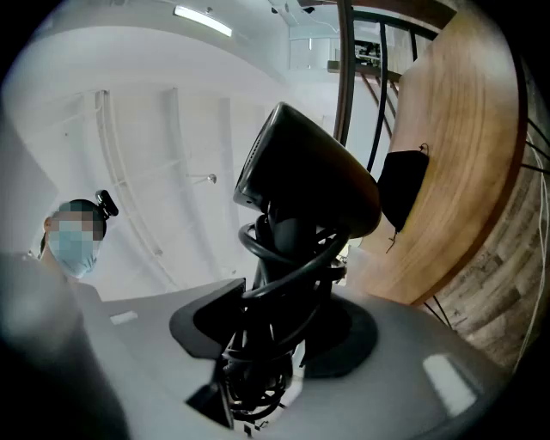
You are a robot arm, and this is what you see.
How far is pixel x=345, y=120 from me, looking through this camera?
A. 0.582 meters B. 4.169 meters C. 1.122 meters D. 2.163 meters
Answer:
A.
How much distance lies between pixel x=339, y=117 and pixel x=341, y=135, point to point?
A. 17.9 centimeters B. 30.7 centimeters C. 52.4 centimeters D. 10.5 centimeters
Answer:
D.
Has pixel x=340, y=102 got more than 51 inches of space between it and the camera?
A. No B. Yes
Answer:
A.
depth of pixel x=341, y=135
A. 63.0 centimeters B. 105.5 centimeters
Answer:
A.
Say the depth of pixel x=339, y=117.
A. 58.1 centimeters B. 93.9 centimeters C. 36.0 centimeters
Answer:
A.
